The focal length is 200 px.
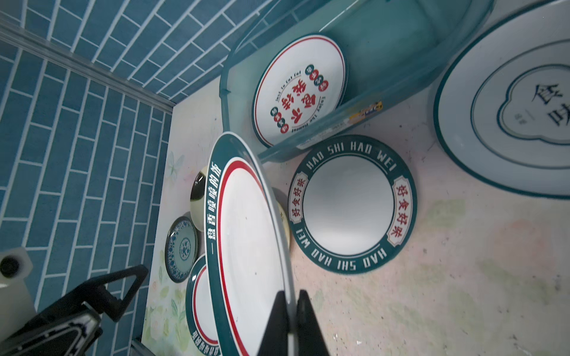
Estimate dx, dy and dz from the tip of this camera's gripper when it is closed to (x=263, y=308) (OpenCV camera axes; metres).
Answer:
(-0.019, 0.037, 0.057)

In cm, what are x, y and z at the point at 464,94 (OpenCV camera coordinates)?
(20.6, -9.8, 23.3)

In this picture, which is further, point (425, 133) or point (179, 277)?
point (179, 277)

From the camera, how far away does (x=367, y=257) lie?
0.839 ft

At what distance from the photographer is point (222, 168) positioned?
7.56 inches

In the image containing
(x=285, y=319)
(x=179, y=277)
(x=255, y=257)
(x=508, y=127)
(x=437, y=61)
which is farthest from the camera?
(x=179, y=277)

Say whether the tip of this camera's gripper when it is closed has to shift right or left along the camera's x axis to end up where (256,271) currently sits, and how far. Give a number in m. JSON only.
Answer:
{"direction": "left", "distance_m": 0.026}

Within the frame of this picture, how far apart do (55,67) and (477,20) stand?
34.45 inches

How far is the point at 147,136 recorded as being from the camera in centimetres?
69.3

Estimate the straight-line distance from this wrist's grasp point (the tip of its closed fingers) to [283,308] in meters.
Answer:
0.015

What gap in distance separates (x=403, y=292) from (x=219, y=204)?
23.3 cm

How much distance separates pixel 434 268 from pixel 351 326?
0.125 m

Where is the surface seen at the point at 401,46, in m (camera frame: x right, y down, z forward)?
(0.163, -0.183, 0.284)

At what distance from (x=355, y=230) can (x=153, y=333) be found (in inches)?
24.98

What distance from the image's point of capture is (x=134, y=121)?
2.195 ft

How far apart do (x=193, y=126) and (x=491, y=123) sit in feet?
2.148

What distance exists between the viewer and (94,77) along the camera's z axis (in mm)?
587

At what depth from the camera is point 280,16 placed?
1.394 ft

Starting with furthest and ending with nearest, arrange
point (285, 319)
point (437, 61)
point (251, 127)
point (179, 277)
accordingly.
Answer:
point (179, 277) → point (251, 127) → point (437, 61) → point (285, 319)

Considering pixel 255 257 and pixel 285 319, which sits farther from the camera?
pixel 255 257

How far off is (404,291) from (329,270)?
8.9 cm

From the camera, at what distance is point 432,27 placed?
0.265 m

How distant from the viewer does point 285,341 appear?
0.067 metres

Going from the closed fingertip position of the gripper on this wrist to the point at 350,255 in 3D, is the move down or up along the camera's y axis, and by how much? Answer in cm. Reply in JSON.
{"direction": "down", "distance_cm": 3.9}

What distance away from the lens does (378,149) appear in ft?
0.880

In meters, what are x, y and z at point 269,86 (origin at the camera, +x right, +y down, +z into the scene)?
(-0.035, -0.178, 0.392)

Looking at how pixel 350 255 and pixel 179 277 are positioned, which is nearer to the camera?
pixel 350 255
